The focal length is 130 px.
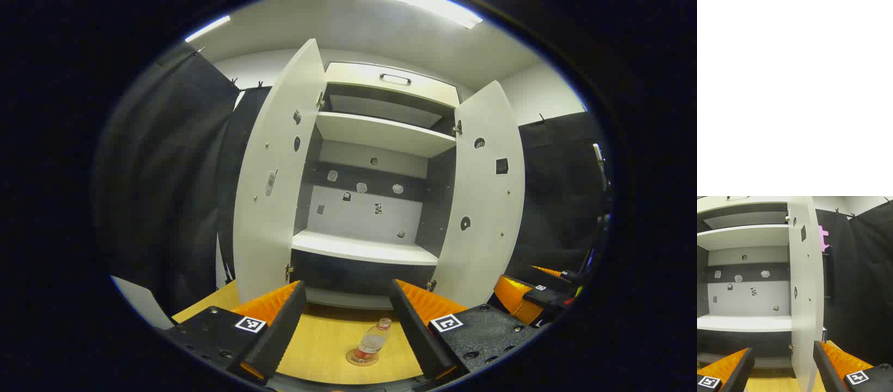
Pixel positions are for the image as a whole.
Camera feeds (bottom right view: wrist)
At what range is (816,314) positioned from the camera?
24.5 centimetres

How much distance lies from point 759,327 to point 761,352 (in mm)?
271

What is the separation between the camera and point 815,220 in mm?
235

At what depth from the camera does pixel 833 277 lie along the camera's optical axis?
100.1 cm

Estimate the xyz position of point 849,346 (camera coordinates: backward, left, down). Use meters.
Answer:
(-1.046, -0.530, 0.557)

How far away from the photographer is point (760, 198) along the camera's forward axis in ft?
1.50

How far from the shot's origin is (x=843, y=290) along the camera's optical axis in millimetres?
1019

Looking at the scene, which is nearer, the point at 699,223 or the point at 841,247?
the point at 699,223

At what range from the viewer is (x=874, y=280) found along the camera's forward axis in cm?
95.2

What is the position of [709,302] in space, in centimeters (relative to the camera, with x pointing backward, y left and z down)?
(-66.5, 52.3, 6.3)

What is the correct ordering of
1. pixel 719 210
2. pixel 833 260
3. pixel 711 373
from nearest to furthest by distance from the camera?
pixel 711 373 → pixel 719 210 → pixel 833 260

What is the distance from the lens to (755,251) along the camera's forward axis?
0.72 m

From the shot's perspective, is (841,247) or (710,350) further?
(841,247)

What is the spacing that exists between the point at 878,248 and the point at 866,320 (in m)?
0.72

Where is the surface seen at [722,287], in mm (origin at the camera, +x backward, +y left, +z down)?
(-683, 434, -46)

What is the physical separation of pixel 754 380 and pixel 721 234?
33.58 inches

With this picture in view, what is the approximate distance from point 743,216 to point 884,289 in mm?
1170

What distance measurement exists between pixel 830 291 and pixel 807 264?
2.481ft

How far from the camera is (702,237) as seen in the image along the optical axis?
44.1 cm

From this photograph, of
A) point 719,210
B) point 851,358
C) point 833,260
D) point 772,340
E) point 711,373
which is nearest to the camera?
point 711,373

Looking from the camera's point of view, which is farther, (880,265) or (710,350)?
(880,265)

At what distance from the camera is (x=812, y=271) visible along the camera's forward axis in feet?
0.83

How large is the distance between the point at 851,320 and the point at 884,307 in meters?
0.32
